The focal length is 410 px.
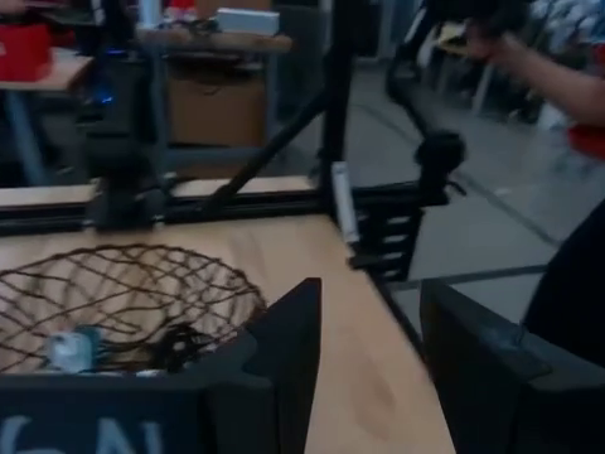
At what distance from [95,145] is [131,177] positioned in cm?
7.6

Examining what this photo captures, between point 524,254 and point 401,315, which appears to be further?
point 524,254

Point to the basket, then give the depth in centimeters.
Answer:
(10, 296), 56.7 centimeters

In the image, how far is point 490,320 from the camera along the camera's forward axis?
76 millimetres

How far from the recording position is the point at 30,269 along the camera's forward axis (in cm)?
61.8

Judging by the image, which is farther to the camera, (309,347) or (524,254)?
(524,254)

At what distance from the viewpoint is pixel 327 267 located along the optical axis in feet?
2.16

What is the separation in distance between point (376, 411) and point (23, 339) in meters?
0.42

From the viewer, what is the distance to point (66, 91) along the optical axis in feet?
6.02

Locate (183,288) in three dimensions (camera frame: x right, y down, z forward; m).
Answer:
(-0.168, 0.087, 0.598)

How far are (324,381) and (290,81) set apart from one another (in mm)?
2374

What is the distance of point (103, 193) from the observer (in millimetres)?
712

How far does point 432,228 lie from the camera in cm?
259.9

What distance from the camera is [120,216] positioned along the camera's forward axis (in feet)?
2.32

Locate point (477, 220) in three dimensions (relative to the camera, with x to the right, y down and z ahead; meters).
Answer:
(1.217, -0.049, 2.741)

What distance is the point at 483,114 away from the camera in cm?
527.4

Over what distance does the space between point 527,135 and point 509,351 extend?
540.8 centimetres

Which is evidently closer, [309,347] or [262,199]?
[309,347]
